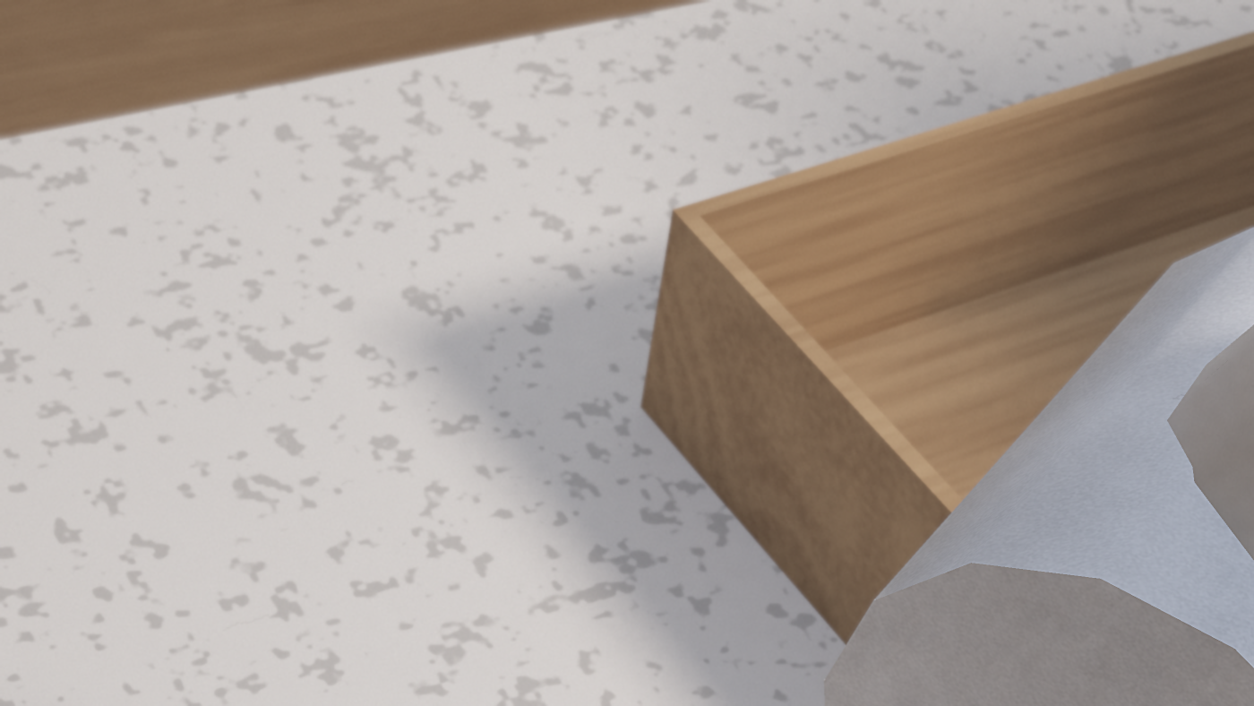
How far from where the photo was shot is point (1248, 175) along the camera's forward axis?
90.9 cm

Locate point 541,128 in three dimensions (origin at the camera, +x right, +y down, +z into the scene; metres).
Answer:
(-0.022, -0.057, 0.914)

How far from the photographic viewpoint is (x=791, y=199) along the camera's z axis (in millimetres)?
815

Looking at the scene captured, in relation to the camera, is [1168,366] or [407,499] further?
[407,499]

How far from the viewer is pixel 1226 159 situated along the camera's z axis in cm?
90.0

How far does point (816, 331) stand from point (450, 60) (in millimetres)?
139

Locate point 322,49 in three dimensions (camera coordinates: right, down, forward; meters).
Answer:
(-0.206, -0.206, 2.462)

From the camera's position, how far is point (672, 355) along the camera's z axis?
0.820m

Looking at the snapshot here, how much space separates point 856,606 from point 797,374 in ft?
0.171

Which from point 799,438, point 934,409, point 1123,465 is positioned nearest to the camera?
point 1123,465

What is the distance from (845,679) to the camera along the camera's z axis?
0.541 m

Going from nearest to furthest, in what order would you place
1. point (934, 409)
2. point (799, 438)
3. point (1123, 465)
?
point (1123, 465), point (799, 438), point (934, 409)

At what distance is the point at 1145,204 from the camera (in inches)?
35.14

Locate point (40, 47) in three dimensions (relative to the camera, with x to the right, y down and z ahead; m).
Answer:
(-0.392, -0.204, 2.427)

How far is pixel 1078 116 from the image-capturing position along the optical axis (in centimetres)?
85.4

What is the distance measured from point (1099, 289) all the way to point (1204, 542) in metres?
0.381

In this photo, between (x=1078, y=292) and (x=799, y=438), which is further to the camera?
(x=1078, y=292)

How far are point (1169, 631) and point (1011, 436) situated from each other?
34.4 cm

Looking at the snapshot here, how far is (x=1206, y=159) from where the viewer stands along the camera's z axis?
89.5cm

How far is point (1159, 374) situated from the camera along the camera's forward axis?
1.794 feet

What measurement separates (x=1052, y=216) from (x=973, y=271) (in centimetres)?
2.4

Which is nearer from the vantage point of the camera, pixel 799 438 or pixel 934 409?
pixel 799 438

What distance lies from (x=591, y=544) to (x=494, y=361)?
6.3 cm
